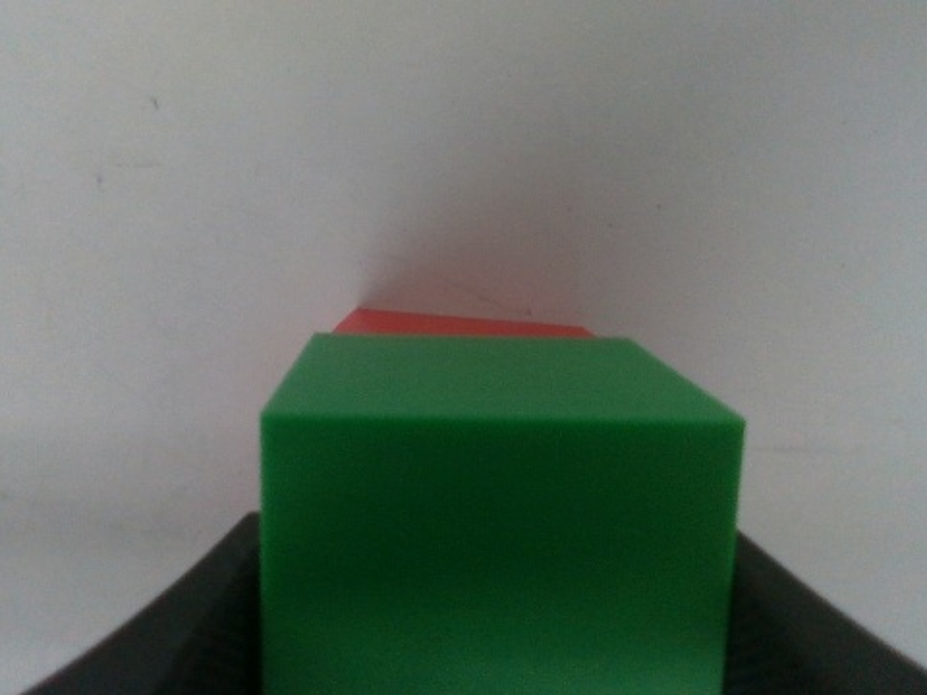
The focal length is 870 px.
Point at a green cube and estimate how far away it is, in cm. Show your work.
Location: (501, 522)
Endpoints: (261, 514), (734, 514)
Size in the image = 734 − 261 = 473 px
Real size ≈ 5.2 cm
Depth = focal length × real size ÷ size in the image = 870 × 5.2 ÷ 473 = 9.6 cm
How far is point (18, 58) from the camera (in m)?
0.17
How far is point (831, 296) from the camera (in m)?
0.18
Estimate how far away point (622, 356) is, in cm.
14.0
